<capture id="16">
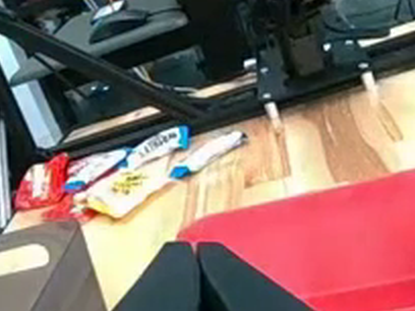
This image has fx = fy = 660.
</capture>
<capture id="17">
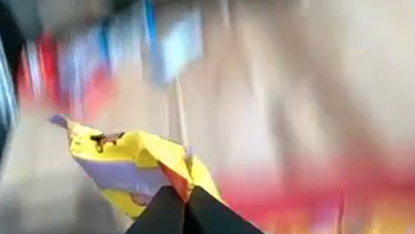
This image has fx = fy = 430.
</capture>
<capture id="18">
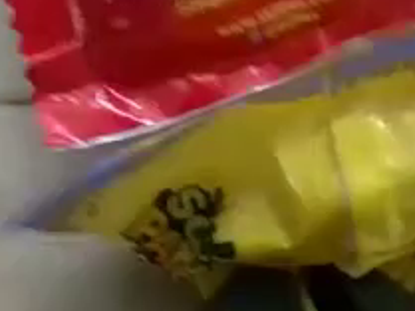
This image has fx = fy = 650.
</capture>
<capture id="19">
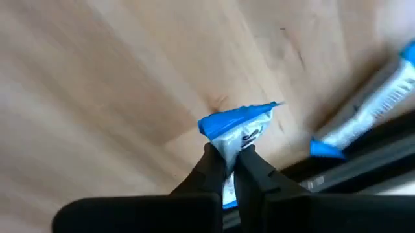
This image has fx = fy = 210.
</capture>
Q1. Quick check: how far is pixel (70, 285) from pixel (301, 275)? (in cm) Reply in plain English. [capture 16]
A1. approx 14.2 cm

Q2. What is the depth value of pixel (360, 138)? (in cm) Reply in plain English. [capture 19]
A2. 16.8 cm.

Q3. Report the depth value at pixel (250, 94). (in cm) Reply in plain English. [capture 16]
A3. Depth: 79.2 cm.

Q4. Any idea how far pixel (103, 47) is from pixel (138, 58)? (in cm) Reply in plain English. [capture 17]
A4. Best guess: 6.2 cm.

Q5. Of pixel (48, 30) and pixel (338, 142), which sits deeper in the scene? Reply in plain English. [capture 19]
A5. Pixel (338, 142) is further.

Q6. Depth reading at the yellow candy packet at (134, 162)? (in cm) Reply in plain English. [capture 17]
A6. It's about 11.8 cm away.

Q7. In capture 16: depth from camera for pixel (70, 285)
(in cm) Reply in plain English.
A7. 39.6 cm from the camera.

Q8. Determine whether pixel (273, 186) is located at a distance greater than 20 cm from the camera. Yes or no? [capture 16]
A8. yes

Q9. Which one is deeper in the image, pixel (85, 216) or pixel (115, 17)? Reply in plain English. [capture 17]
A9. Pixel (115, 17) is further.

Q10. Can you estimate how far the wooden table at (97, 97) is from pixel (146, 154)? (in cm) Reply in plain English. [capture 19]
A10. ~5.4 cm

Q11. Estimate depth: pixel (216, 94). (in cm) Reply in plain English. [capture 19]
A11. 13.1 cm.

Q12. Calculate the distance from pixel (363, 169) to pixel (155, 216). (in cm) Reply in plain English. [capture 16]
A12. Approximately 18.7 cm.

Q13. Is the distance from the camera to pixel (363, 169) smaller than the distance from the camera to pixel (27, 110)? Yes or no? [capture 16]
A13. yes

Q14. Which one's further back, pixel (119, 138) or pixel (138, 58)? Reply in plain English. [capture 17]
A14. Looks like pixel (138, 58).

